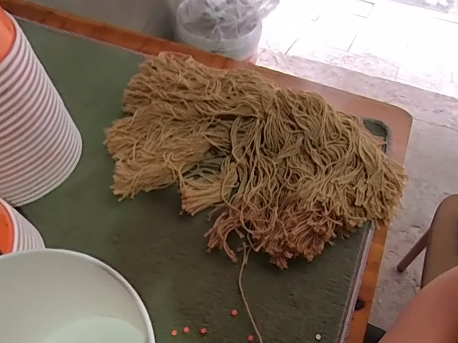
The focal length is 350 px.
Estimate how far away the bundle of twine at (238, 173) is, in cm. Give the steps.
Edge pixels: (124, 89), (396, 212)
Physical span ≈ 37.7 cm
Span in the image = √((396 − 124)² + (212 − 89)²) = 299 px
Distance = focal length × physical span / span in the image = 350 × 37.7 / 299 = 44.1 cm
